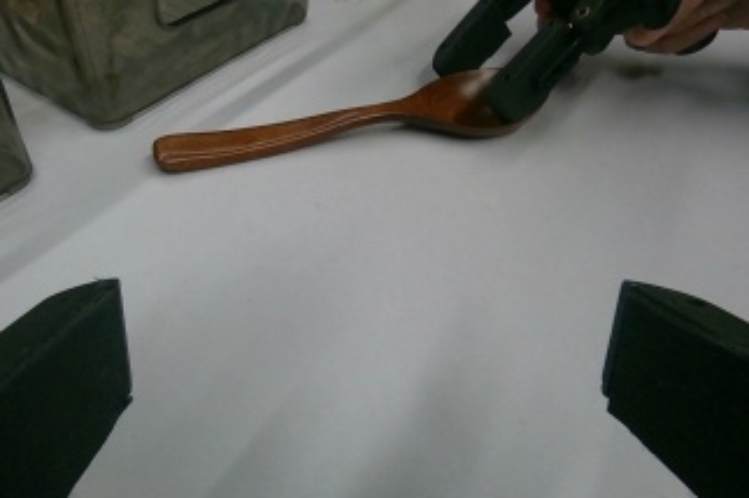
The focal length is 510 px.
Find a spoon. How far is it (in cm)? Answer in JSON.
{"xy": [445, 108], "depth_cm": 22.6}
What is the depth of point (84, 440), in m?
0.077
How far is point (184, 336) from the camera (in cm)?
15.4
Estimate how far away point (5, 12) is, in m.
0.191
